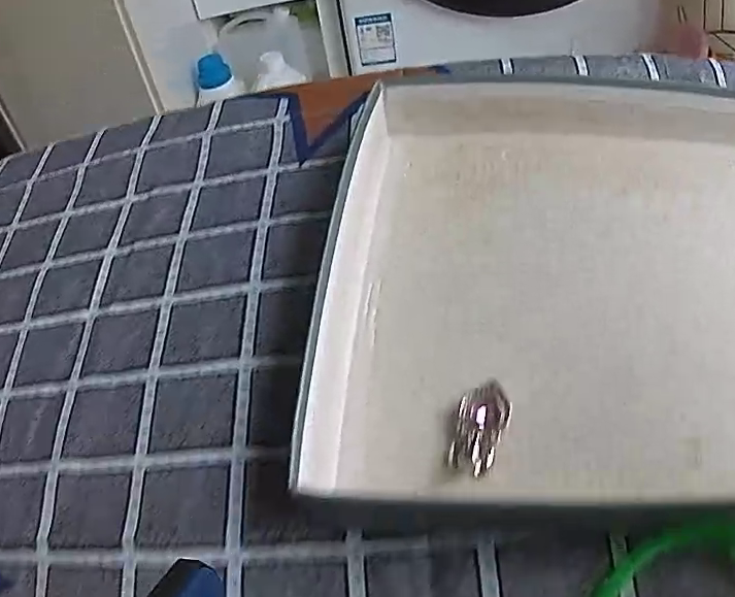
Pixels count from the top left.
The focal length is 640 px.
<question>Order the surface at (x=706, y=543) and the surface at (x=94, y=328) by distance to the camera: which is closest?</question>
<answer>The surface at (x=706, y=543)</answer>
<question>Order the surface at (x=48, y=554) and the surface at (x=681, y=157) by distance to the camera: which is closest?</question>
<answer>The surface at (x=48, y=554)</answer>
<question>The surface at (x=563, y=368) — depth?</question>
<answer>22.2 cm</answer>
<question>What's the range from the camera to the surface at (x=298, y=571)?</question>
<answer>19.6 cm</answer>
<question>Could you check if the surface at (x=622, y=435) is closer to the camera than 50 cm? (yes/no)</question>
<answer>Yes</answer>
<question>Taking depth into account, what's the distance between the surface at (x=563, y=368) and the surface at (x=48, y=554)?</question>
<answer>21.3 cm</answer>
